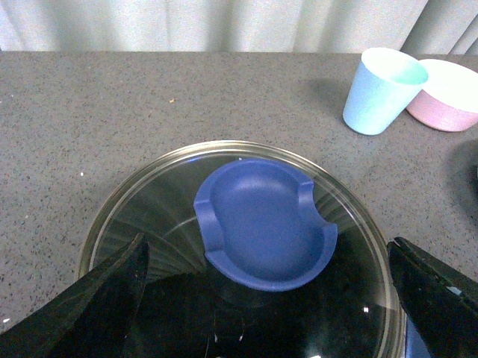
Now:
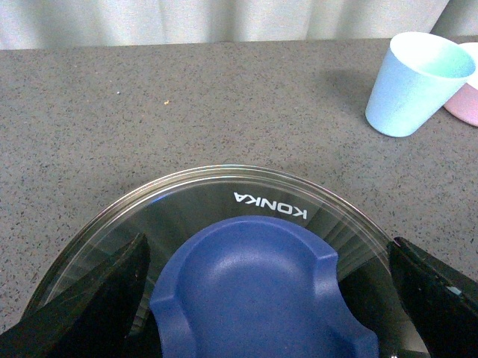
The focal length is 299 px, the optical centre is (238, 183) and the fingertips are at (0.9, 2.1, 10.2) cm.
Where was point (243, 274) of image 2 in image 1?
[251, 194]
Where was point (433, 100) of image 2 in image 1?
[397, 103]
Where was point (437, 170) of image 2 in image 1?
[401, 162]
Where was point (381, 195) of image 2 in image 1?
[354, 180]
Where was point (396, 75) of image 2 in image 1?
[367, 83]
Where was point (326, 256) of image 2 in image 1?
[307, 182]
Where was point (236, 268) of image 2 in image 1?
[245, 190]
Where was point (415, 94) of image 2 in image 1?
[382, 98]
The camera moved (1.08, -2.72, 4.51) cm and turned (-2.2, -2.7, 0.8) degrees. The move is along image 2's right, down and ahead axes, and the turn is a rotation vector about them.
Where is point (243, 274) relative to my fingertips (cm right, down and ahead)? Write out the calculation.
Same point in image 1: (251, 194)
Lens distortion: small
Without the rotation = (251, 194) rotated by (2.2, 2.7, -0.8) degrees = (265, 182)
Disparity in y = 182 - 274 = -92 px
Pixels from centre = 182 - 183 = -1 px
Depth = (focal length * move down - pixels from centre * move ahead) / disparity = (299 * (-2.72) - (-1) * 4.51) / (-92) = (-813.28 - (-4.51)) / (-92) = -808.77 / (-92) = 8.8 cm
Right of the camera = (x - centre x) * depth / focal length = (243 - 238) * 8.8 / 299 = 0.1 cm
Down from the camera = (y - centre y) * depth / focal length = (274 - 183) * 8.8 / 299 = 2.7 cm
Offset = (right, down, depth) - fingertips = (0.1, 2.7, 8.8) - (0.9, 2.1, 10.2) = (-0.8, 0.6, -1.4) cm
Between the fingers? yes
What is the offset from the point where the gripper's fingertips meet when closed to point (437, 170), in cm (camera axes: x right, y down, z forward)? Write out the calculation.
Same point in image 1: (401, 162)
Lens distortion: small
Without the rotation = (401, 162) rotated by (2.2, 2.7, -0.8) degrees = (420, 147)
Disparity in y = 147 - 170 = -23 px
Pixels from centre = 147 - 183 = -36 px
Depth = (focal length * move down - pixels from centre * move ahead) / disparity = (299 * (-2.72) - (-36) * 4.51) / (-23) = (-813.28 - (-162.36)) / (-23) = -650.92 / (-23) = 28.3 cm
Right of the camera: about 19.1 cm
Down from the camera: about -1.3 cm
Offset = (right, down, depth) - fingertips = (19.1, -1.3, 28.3) - (0.9, 2.1, 10.2) = (18.2, -3.4, 18.1) cm
Between the fingers? no
